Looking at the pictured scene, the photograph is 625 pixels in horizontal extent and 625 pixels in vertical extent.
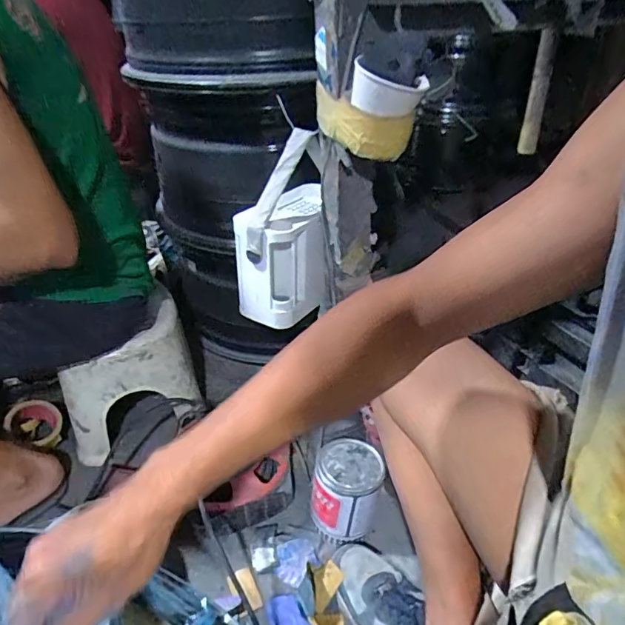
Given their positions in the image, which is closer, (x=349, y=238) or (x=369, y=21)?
(x=369, y=21)

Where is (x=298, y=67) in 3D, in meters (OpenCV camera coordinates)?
(-0.021, -0.371, 0.718)

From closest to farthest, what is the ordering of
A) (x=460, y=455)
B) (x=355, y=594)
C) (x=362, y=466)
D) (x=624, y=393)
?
(x=624, y=393), (x=460, y=455), (x=355, y=594), (x=362, y=466)

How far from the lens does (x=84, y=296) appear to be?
67.0 centimetres

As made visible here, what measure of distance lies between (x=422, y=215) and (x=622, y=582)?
1.179m

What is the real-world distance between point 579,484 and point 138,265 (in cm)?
63.1

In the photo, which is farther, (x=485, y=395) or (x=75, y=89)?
(x=75, y=89)

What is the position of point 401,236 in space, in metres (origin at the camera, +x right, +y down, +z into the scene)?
(0.257, -0.219, 1.367)

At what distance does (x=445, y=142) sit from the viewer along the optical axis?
146.4cm

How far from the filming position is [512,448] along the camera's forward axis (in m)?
0.457

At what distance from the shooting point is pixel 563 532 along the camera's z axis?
0.402 m

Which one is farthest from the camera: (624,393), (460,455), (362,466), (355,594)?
(362,466)

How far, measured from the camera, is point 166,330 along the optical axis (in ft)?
2.800

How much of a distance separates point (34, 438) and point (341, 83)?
823 millimetres

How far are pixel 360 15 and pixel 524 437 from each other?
466 millimetres

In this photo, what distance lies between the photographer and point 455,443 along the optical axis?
1.574ft

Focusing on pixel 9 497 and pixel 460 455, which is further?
pixel 9 497

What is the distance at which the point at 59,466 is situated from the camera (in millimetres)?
794

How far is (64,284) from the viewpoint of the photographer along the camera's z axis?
64.7 cm

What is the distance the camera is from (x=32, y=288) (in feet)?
2.064

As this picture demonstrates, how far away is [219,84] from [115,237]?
0.933 ft

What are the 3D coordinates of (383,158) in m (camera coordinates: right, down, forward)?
(0.081, -0.176, 0.541)

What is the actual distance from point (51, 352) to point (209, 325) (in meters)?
0.393
